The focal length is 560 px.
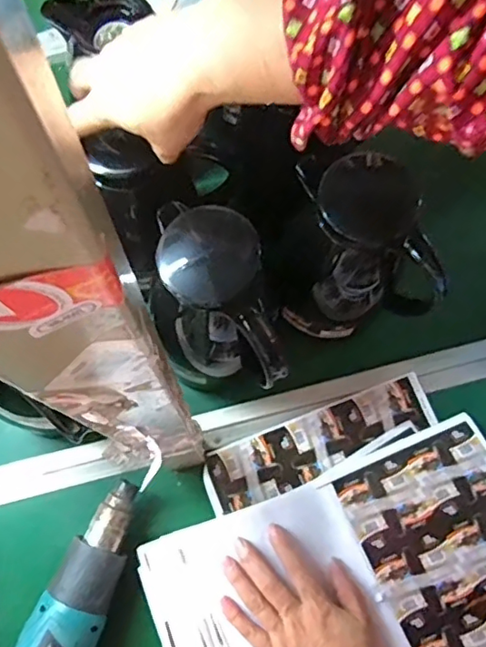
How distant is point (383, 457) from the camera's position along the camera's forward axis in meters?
0.581

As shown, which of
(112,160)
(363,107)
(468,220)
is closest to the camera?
(363,107)

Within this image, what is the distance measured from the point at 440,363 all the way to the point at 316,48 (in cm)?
44.6

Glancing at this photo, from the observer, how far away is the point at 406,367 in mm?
645

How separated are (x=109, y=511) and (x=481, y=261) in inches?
18.67

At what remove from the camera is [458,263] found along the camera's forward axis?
2.095 ft

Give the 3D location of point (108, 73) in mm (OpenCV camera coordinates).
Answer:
(-95, -173, 403)

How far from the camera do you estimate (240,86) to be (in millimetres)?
329

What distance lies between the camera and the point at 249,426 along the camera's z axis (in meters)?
0.614

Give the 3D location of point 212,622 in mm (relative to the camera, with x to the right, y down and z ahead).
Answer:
(-29, 280, 499)

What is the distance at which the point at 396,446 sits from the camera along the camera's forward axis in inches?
23.17

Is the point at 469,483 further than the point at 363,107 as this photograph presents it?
Yes

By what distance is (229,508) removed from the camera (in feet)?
1.902

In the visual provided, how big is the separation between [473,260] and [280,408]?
264mm

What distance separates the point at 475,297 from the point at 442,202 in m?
0.109

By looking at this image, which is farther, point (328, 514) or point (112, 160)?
point (328, 514)

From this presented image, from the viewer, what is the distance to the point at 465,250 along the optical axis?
2.090 feet

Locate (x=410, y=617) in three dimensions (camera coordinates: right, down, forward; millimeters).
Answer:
(162, 288, 536)

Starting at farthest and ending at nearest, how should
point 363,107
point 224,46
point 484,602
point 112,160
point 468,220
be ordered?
point 468,220 → point 484,602 → point 112,160 → point 224,46 → point 363,107

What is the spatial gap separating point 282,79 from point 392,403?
40.4 cm

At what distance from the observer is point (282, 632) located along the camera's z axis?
0.492m

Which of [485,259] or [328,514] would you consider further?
[485,259]

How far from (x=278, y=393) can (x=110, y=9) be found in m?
0.417
